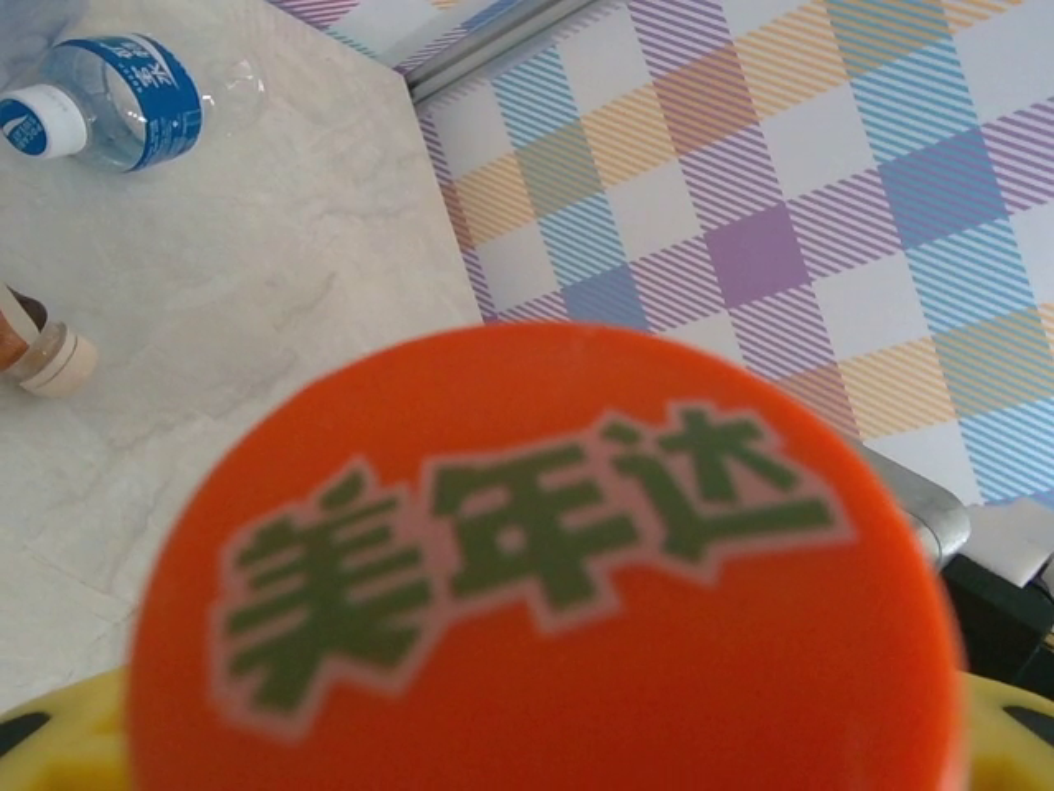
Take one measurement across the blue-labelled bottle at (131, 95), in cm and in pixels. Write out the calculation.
True span ≈ 6.8 cm
Opposite edges: (131, 35), (131, 170)
Span in the image = 170 - 35 = 135 px
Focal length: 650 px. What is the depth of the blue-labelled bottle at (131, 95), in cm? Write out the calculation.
Distance = focal length * true span / span in the image = 650 * 6.8 / 135 = 32.7 cm
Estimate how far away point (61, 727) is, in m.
0.060
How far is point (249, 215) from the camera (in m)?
0.455
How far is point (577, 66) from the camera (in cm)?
73.3
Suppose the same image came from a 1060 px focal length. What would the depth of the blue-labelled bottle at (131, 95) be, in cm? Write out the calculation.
Distance = focal length * true span / span in the image = 1060 * 6.8 / 135 = 53.4 cm
